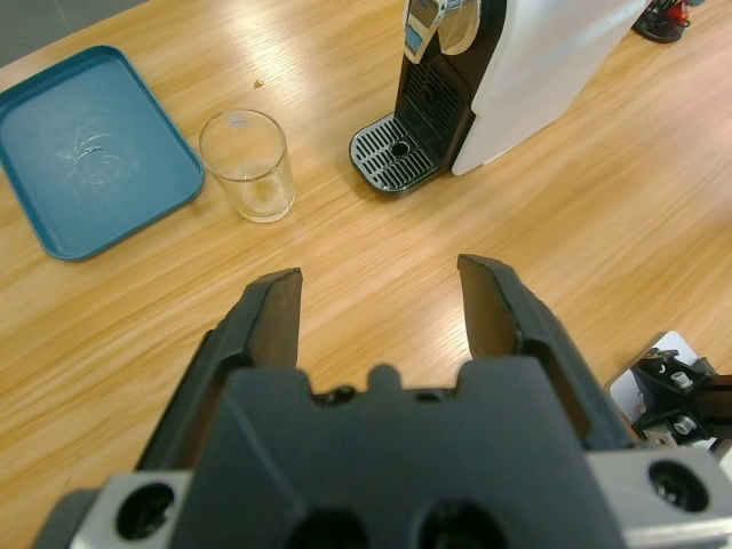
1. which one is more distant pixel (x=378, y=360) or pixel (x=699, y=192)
pixel (x=699, y=192)
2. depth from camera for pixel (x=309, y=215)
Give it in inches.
14.3
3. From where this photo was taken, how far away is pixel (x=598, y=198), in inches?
15.7
